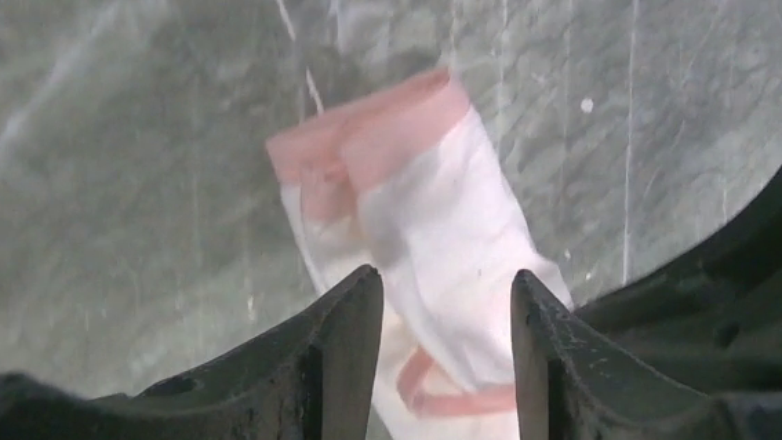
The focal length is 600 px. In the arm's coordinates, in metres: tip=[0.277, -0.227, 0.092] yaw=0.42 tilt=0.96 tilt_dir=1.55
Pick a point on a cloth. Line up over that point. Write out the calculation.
Cloth: pixel (395, 191)
Going straight down, the gripper lands at: (355, 249)
Error right in the picture ≈ 0.013 m
Error up in the picture ≈ 0.019 m
Picture right, in the arm's axes = (cos(yaw), sin(yaw)) = (cos(0.42), sin(0.42)) = (0.913, 0.408)
Picture up, in the arm's axes = (-sin(yaw), cos(yaw)) = (-0.408, 0.913)
Move = error right × picture right + error up × picture up = 0.013 × (0.913, 0.408) + 0.019 × (-0.408, 0.913) = (0.004, 0.023) m
New position = tip + move = (0.277, -0.227) + (0.004, 0.023) = (0.281, -0.204) m
Length of the move = √(0.004² + 0.023²) = 0.023 m
Lined up before moving (within 0.02 m)? 0.023 ≥ 0.02, so no
